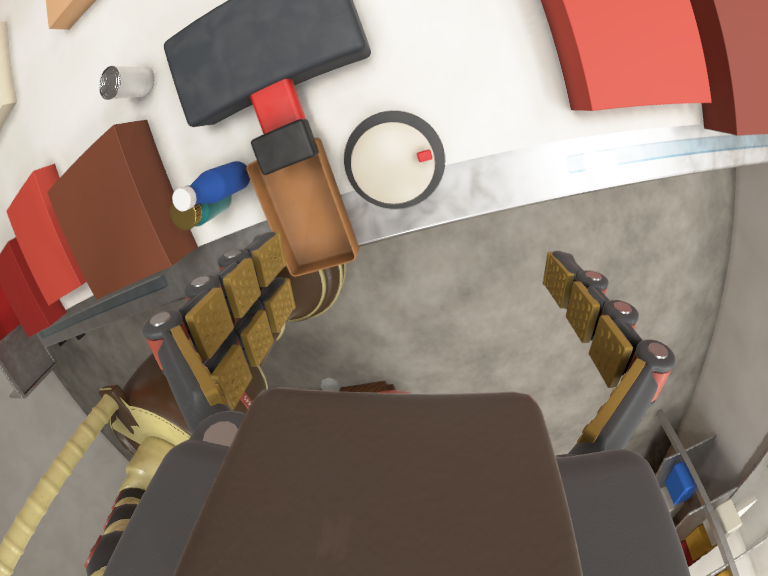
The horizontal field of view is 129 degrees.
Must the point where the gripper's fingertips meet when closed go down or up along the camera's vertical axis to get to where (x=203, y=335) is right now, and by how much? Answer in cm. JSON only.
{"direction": "down", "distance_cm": 2.6}

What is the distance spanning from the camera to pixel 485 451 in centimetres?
2.6

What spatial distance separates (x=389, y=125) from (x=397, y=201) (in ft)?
0.399

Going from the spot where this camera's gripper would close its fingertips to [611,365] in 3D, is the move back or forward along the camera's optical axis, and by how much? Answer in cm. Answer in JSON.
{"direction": "back", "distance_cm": 7.3}

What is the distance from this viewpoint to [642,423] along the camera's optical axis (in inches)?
83.77

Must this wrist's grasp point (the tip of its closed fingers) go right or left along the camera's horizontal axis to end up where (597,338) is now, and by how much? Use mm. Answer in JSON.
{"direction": "right", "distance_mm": 61}

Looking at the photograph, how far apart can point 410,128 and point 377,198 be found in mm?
123

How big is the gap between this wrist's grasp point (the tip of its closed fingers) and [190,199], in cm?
39.1

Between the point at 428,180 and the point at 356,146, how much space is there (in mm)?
124

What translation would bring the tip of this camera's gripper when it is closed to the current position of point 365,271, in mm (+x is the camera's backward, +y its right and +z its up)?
(-1528, -108, 72)

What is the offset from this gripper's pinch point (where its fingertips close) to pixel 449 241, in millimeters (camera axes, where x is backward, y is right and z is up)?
(-1414, 294, 210)

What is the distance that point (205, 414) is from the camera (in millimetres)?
67

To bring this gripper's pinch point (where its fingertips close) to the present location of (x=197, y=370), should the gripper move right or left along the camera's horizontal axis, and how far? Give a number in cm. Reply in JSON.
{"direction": "left", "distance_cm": 6.2}

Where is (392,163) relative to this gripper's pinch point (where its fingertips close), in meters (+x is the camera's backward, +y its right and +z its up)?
(-0.327, -0.003, 0.179)

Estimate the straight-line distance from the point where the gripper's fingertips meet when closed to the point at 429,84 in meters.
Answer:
0.441

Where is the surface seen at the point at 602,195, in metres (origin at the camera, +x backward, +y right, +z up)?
(-1.383, 1.065, 0.451)

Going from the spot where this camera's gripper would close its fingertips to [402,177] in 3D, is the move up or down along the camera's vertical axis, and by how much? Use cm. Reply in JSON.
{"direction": "up", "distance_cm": 16.0}

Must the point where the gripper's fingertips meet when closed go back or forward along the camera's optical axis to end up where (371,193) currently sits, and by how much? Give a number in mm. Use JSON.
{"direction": "forward", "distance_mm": 358}

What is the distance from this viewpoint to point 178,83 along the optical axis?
420 mm

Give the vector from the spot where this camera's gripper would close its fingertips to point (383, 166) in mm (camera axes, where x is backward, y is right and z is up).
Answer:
(-331, -16, 176)
